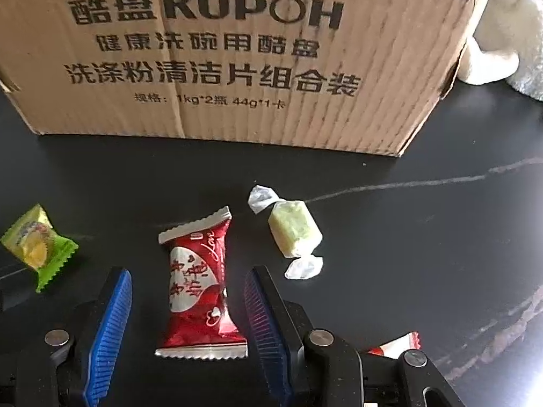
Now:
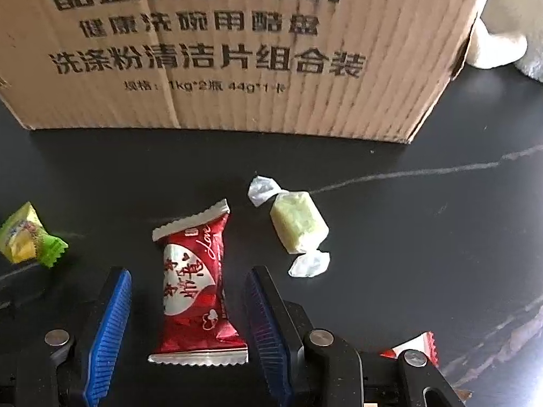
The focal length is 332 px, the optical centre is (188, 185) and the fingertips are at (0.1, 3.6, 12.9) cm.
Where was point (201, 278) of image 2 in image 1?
[205, 278]
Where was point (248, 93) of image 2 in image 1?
[250, 108]
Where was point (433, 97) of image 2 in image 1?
[422, 115]
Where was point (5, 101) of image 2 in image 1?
[16, 105]
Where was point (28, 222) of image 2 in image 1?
[39, 223]
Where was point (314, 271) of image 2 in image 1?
[308, 274]
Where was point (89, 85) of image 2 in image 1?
[101, 94]
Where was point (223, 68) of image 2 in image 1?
[229, 85]
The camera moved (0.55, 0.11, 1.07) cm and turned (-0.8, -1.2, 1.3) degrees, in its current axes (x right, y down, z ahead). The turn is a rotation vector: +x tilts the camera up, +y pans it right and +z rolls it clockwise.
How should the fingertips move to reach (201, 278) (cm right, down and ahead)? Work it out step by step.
Same point in image 1: (205, 278)
Lens distortion: small
Without the rotation = (205, 278) rotated by (0.8, 1.2, -1.3) degrees = (214, 273)
Disparity in x = 214 - 201 = 13 px
Pixels from centre = 214 - 188 = 26 px
Depth = (focal length · move right - pixels from centre · move ahead) / disparity = (332 · 0.55 - 26 · 1.07) / 13 = (182.6 - 27.82) / 13 = 154.78 / 13 = 11.9 cm
Right of the camera = (x - centre x) · depth / focal length = (201 - 188) · 11.9 / 332 = 0.5 cm
Down from the camera = (y - centre y) · depth / focal length = (278 - 185) · 11.9 / 332 = 3.3 cm
From the fingertips = (right, down, depth) - fingertips = (0.5, 3.3, 11.9) - (0.1, 3.6, 12.9) = (0.4, -0.3, -1.0) cm
Between the fingers? yes
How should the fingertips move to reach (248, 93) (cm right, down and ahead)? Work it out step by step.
Same point in image 1: (250, 108)
Lens distortion: small
Without the rotation = (250, 108) rotated by (0.8, 1.2, -1.3) degrees = (256, 101)
Disparity in x = 256 - 248 = 8 px, too small to triangulate
Depth ≈ 14.0 cm
Right of the camera ≈ 2.6 cm
Down from the camera ≈ -4.1 cm
From the fingertips = (right, down, depth) - fingertips = (2.6, -4.1, 14.0) - (0.1, 3.6, 12.9) = (2.5, -7.7, 1.1) cm
Between the fingers? no
